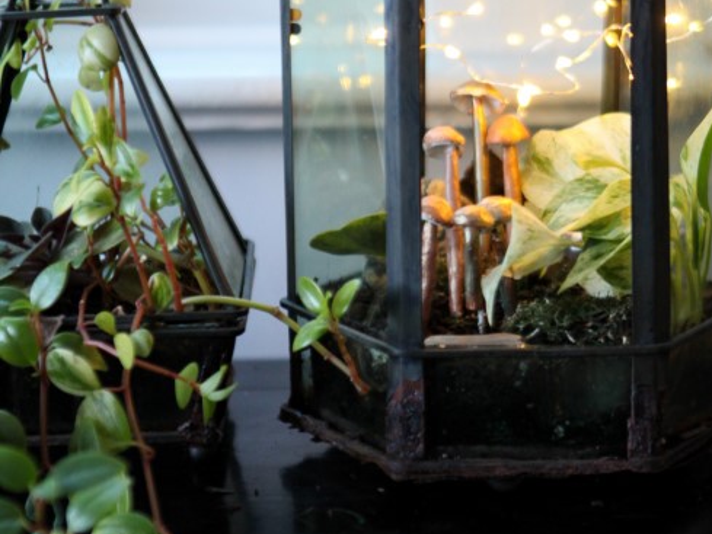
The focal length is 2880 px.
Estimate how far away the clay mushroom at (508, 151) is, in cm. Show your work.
Endpoints: (516, 114), (505, 197)
True span ≈ 3.6 cm
Apparent span = √((516 − 505)² + (197 − 114)²) = 84 px
Distance = focal length × true span / apparent span = 2880 × 3.6 / 84 = 123.4 cm
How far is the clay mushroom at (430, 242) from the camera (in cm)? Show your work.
Endpoints: (428, 193), (428, 328)
True span ≈ 5.6 cm
Apparent span = 328 − 193 = 135 px
Distance = focal length × true span / apparent span = 2880 × 5.6 / 135 = 119.5 cm
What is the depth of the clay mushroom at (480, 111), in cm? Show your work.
Endpoints: (465, 82), (491, 193)
True span ≈ 5.0 cm
Apparent span = √((491 − 465)² + (193 − 82)²) = 114 px
Distance = focal length × true span / apparent span = 2880 × 5.0 / 114 = 126.3 cm
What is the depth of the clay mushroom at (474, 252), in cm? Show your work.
Endpoints: (474, 204), (474, 313)
True span ≈ 4.7 cm
Apparent span = 313 − 204 = 109 px
Distance = focal length × true span / apparent span = 2880 × 4.7 / 109 = 124.2 cm
